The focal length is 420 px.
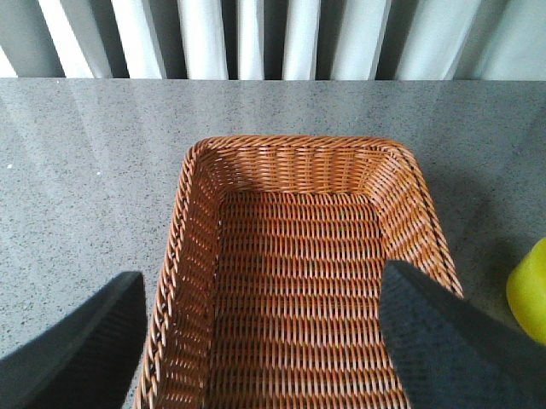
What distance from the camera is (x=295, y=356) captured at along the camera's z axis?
1.166 ft

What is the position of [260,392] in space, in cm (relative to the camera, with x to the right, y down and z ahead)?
(-1.0, 16.5, 33.6)

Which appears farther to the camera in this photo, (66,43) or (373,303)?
(66,43)

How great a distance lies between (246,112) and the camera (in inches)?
23.59

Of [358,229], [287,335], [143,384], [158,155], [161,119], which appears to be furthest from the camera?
[161,119]

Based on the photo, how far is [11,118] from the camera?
1.884ft

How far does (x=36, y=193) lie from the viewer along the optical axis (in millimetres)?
486

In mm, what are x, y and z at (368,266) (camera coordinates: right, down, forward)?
(94, 80, 414)

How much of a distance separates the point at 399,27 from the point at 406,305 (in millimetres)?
615

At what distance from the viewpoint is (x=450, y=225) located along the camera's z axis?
462 millimetres

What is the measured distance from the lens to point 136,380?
0.319 meters

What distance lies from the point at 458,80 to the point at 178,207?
495 millimetres

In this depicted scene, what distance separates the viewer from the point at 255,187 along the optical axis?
0.479 meters

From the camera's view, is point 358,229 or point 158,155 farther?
point 158,155

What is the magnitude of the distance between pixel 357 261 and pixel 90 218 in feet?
0.955

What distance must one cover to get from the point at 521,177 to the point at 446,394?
0.511 m

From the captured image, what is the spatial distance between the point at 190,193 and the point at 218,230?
57 mm

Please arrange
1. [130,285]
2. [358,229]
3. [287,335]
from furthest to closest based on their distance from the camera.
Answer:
[358,229] → [287,335] → [130,285]

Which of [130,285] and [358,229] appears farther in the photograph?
[358,229]

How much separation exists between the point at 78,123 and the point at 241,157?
0.260 meters

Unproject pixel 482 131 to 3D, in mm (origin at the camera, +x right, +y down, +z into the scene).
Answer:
(283, -73, 571)

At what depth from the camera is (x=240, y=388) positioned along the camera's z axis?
33.8 cm

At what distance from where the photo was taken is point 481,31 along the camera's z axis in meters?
0.634
